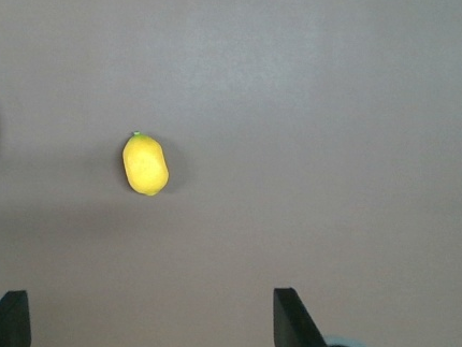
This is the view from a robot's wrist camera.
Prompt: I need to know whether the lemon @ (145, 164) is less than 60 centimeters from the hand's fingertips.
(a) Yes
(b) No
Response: (a)

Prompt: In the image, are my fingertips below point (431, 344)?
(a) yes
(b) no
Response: (b)

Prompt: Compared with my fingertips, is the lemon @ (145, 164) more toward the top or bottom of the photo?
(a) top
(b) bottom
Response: (a)

